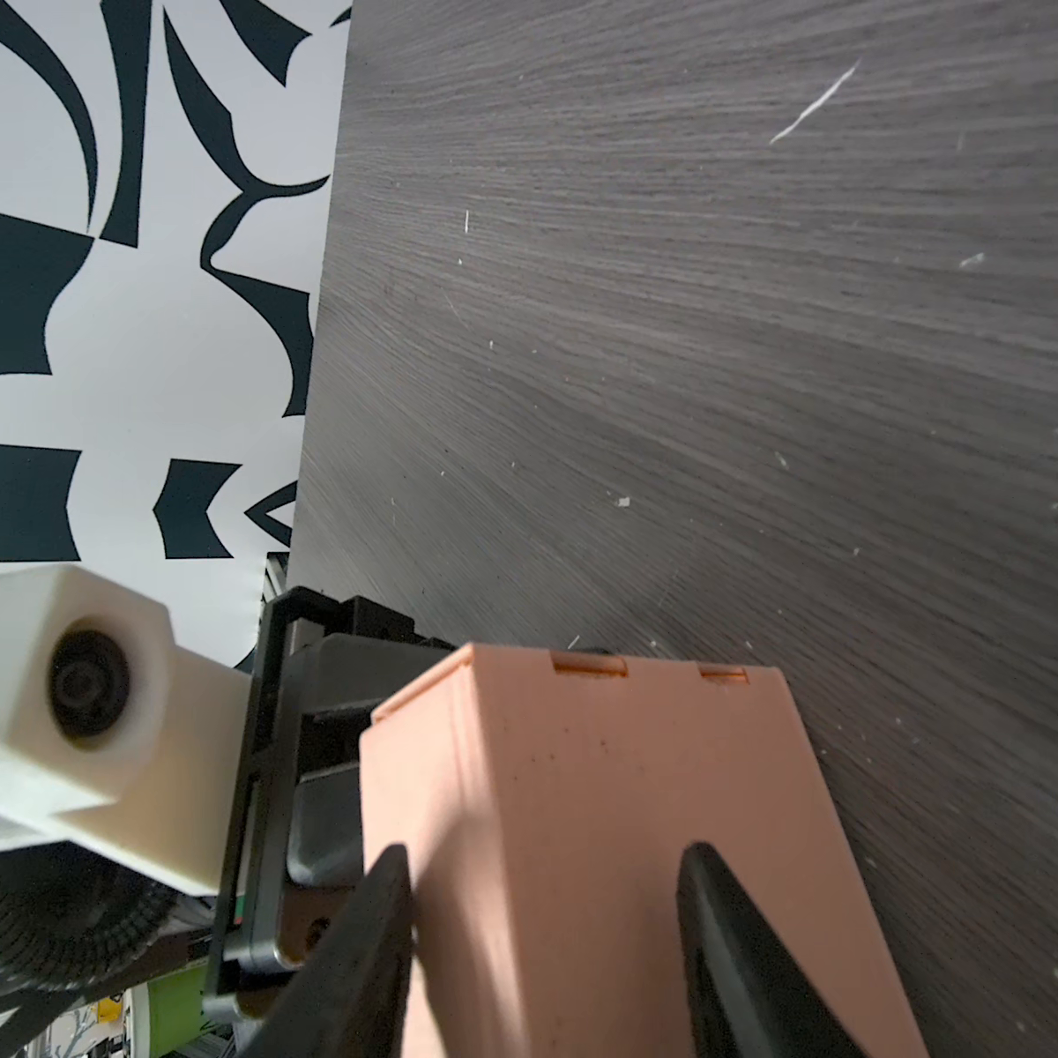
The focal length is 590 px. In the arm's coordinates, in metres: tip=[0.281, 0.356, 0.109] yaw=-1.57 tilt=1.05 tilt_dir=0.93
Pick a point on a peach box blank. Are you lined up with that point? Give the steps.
Peach box blank: pixel (549, 769)
Where the gripper would land, going straight down: (606, 851)
Gap right in the image ≈ -0.002 m
Gap up in the image ≈ 0.014 m
Image right, in the arm's axes = (cos(yaw), sin(yaw)) = (cos(-1.57), sin(-1.57)) = (0.001, -1.000)
Image up, in the arm's axes = (-sin(yaw), cos(yaw)) = (1.000, 0.001)
Move = gap right × image right + gap up × image up = -0.002 × (0.001, -1.000) + 0.014 × (1.000, 0.001) = (0.014, 0.002) m
New position = tip + move = (0.281, 0.356) + (0.014, 0.002) = (0.295, 0.358) m
Distance to move = √(0.014² + 0.002²) = 0.014 m
Lined up (within 0.02 m)? 0.014 < 0.02, so yes
